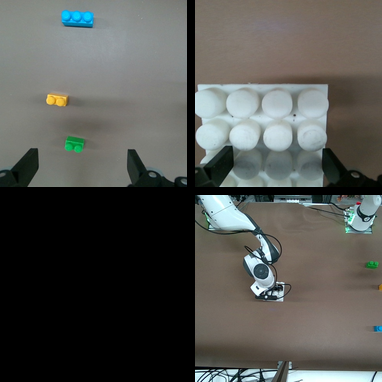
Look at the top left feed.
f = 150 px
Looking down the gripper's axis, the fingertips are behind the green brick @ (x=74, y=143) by 35.0 centimetres.
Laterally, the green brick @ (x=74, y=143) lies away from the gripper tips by 5.5 centimetres to the left.
